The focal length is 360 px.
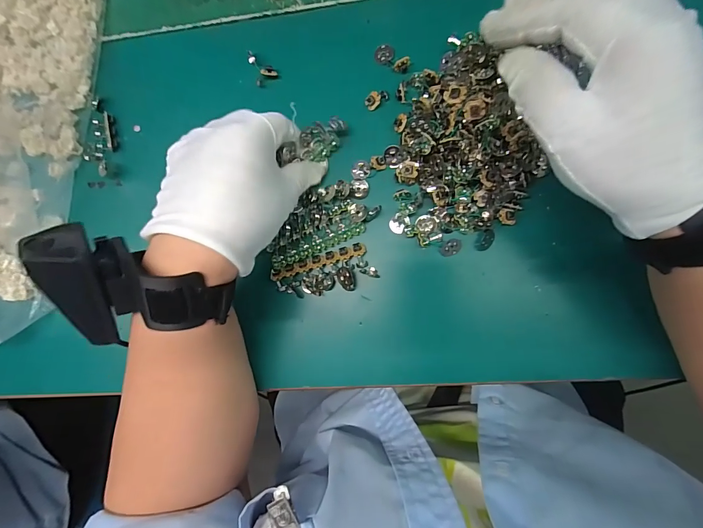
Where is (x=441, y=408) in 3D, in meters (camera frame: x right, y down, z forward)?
(0.086, 0.139, 0.346)

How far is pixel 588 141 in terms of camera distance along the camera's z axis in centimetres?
16.1

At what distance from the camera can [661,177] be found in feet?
0.516

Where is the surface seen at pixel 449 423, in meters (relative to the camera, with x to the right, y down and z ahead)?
(0.082, 0.133, 0.303)

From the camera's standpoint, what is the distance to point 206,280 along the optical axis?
0.197 meters

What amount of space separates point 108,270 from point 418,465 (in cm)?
21.8

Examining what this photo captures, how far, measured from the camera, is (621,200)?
168mm

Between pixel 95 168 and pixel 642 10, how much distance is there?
14.86 inches

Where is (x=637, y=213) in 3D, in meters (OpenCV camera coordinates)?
(0.134, -0.024, 0.170)

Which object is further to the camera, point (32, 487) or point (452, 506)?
point (32, 487)

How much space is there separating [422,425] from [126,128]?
360 millimetres

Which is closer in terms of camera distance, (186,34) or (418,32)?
(418,32)

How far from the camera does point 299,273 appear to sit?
0.281 m

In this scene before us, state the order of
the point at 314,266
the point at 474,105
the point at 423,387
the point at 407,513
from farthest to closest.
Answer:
the point at 423,387
the point at 314,266
the point at 474,105
the point at 407,513

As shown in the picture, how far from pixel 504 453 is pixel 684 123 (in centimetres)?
20.9

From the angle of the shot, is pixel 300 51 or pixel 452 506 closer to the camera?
pixel 452 506

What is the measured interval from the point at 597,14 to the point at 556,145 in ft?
0.178

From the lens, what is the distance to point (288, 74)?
302mm

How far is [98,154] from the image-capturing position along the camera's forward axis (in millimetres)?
308

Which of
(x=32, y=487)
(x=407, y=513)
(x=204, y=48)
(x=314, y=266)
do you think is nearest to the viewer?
(x=407, y=513)

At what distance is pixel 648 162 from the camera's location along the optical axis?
0.155 meters

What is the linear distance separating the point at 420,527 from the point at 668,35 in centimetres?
25.2

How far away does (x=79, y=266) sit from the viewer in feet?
0.581
